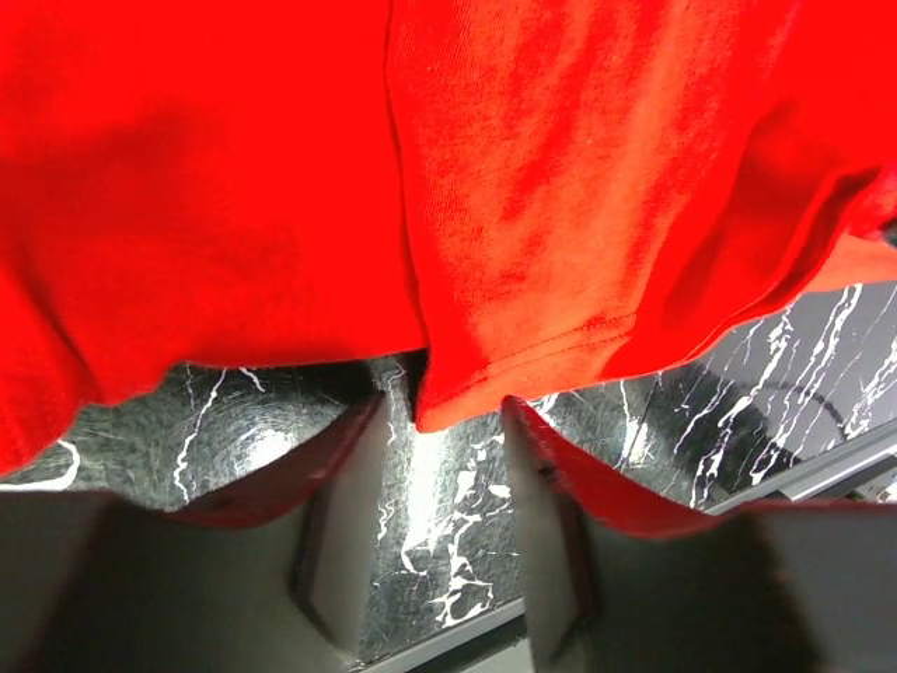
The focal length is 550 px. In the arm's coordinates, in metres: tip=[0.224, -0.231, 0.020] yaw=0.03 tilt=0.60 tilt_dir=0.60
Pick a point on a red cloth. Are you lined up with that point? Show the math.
Red cloth: pixel (550, 192)
Spot straight below the gripper: (435, 403)
Offset right in the picture ≈ 0.029 m
Offset up in the picture ≈ 0.057 m
Picture right, in the arm's axes = (cos(yaw), sin(yaw)) = (cos(0.03), sin(0.03)) = (1.000, 0.030)
Picture up, in the arm's axes = (-sin(yaw), cos(yaw)) = (-0.030, 1.000)
Move = offset right × picture right + offset up × picture up = 0.029 × (1.000, 0.030) + 0.057 × (-0.030, 1.000) = (0.027, 0.058) m
Target = tip + move = (0.224, -0.231) + (0.027, 0.058) = (0.251, -0.173) m
Length of the move = √(0.027² + 0.058²) = 0.064 m
Lined up (within 0.02 m)? 0.064 ≥ 0.02, so no
